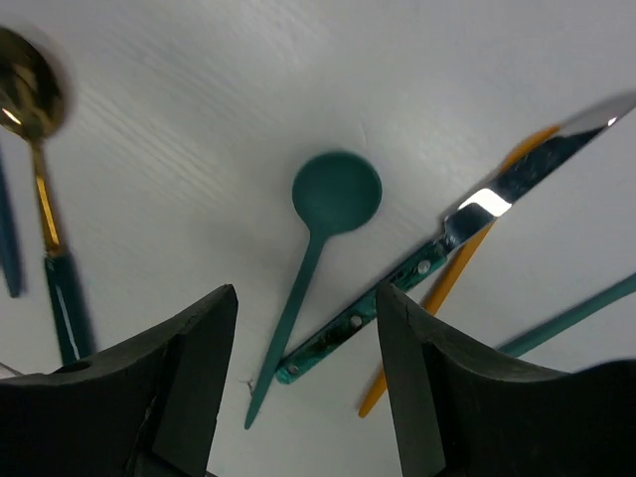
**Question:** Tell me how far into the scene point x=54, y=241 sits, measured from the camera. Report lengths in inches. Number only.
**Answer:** 8.0

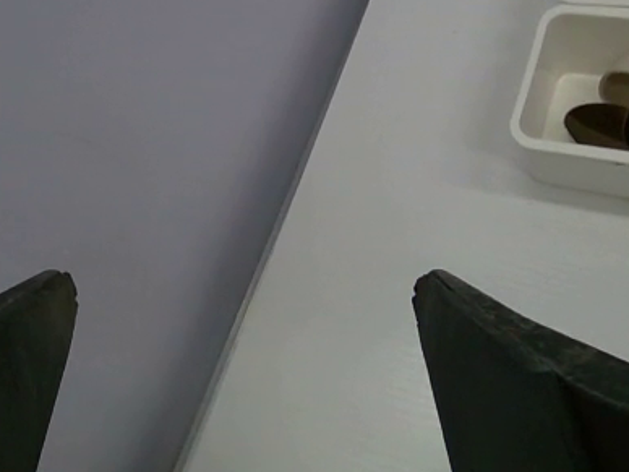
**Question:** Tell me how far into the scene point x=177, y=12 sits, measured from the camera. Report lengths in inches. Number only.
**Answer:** 13.6

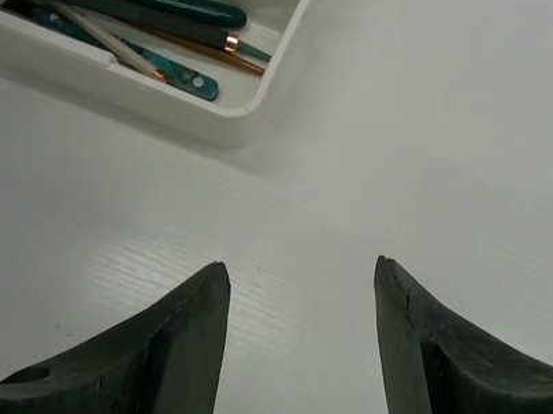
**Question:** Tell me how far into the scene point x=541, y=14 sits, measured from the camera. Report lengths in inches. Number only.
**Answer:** 13.5

